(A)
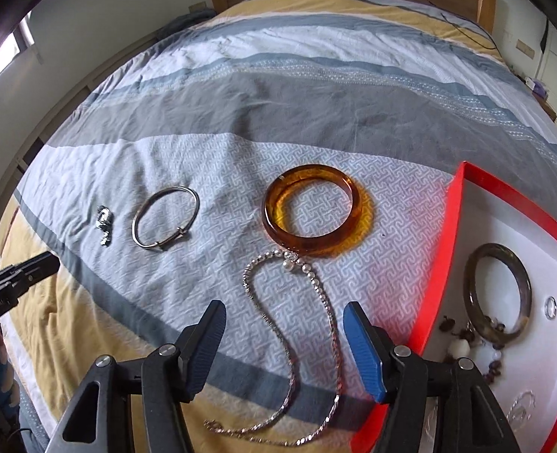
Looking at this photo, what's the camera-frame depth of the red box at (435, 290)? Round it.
approx. 0.11 m
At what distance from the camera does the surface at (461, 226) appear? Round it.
approx. 0.13 m
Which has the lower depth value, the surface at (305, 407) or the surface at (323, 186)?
the surface at (305, 407)
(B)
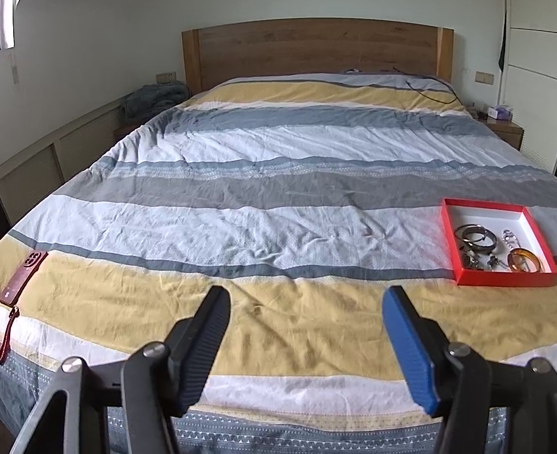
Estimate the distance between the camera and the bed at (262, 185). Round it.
approx. 0.71 m
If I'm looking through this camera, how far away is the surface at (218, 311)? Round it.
approx. 0.10 m
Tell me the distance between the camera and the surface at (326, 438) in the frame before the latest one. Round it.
approx. 0.09 m
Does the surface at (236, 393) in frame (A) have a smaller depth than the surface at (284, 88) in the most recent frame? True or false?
true
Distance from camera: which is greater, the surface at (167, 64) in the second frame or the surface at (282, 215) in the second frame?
the surface at (167, 64) in the second frame
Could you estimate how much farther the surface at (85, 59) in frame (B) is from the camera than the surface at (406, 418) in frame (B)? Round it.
approx. 1.07 m
